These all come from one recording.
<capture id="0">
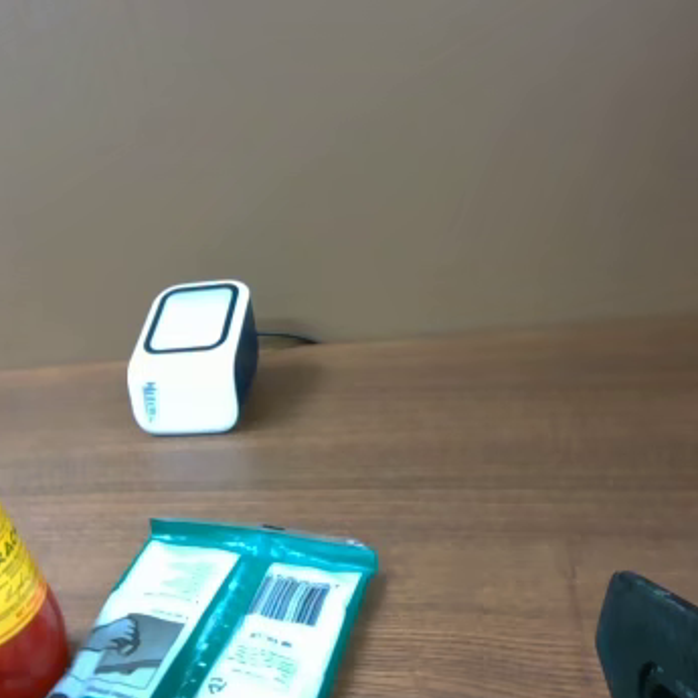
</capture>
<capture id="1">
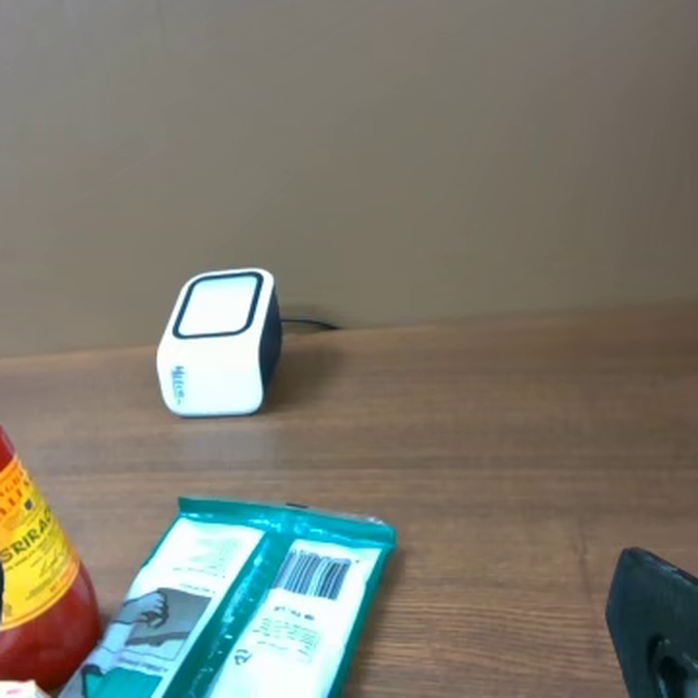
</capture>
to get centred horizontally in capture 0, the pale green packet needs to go right.
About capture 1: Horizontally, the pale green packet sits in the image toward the left.
